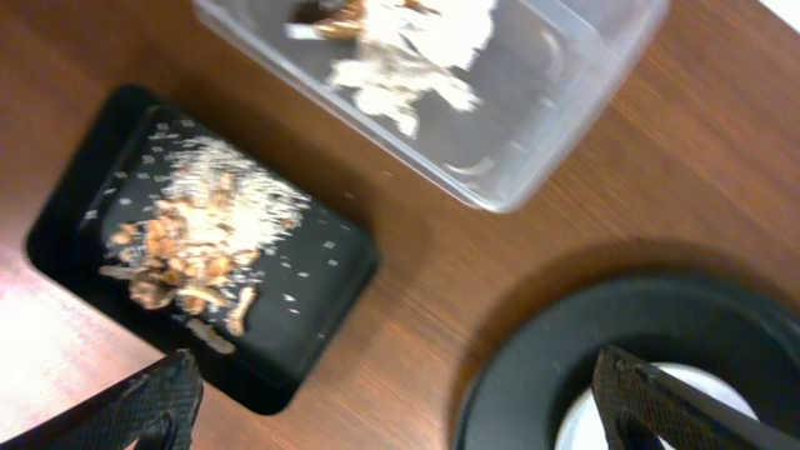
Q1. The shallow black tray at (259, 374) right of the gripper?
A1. no

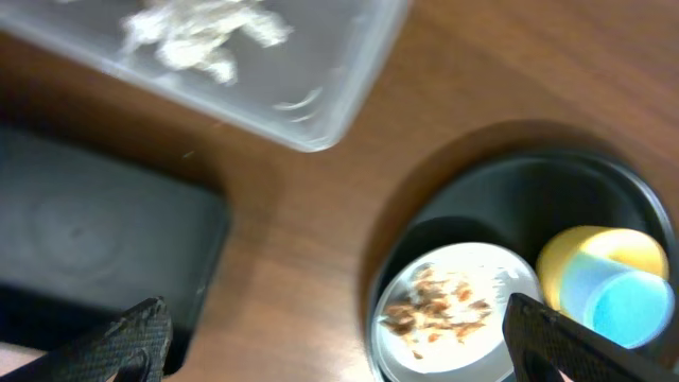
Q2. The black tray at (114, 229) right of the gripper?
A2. no

